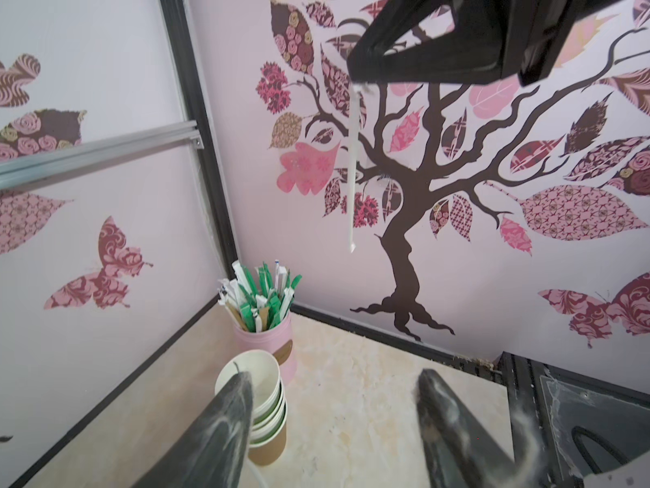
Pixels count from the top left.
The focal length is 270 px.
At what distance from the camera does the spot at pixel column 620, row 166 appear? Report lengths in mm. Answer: 370
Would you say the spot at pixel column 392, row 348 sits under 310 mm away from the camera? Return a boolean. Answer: False
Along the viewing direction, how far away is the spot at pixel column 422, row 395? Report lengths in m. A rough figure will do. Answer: 0.09
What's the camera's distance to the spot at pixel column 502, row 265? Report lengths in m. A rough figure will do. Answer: 0.51
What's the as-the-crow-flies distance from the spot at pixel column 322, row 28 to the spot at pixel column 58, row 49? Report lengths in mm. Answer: 412
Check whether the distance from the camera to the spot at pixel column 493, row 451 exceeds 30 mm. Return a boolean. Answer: True
